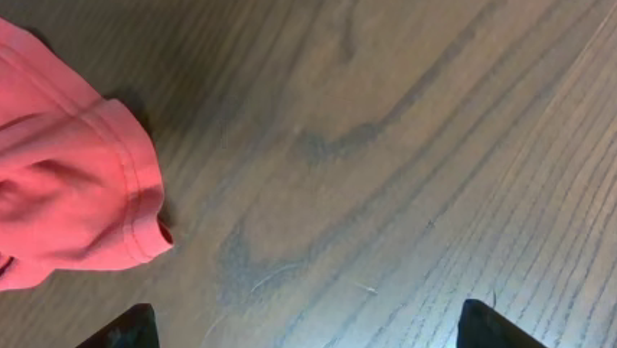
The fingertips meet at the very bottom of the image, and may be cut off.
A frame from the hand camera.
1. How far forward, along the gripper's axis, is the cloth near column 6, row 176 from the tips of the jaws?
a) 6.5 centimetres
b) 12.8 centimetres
b
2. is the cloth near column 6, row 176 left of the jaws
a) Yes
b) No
a
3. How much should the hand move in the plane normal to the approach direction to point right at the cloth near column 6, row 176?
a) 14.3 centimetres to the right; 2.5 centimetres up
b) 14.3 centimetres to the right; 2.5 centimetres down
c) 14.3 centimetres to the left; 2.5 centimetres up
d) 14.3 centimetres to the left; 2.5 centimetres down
d
